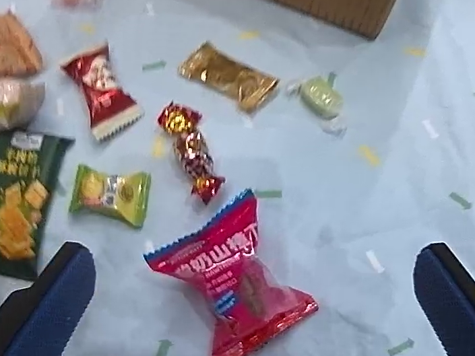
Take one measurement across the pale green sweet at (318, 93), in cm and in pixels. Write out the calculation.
True span ≈ 2.9 cm
Edges: (306, 80), (337, 115)
Span in pixels = √((337 − 306)² + (115 − 80)²) = 47 px
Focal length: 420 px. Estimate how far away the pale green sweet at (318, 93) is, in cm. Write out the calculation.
Distance from the camera = focal length × true span / span in pixels = 420 × 2.9 / 47 = 25.9 cm
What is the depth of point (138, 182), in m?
0.22
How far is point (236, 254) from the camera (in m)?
0.17
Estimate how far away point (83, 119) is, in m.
0.24
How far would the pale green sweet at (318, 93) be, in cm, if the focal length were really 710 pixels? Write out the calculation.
Distance from the camera = focal length × true span / span in pixels = 710 × 2.9 / 47 = 43.8 cm
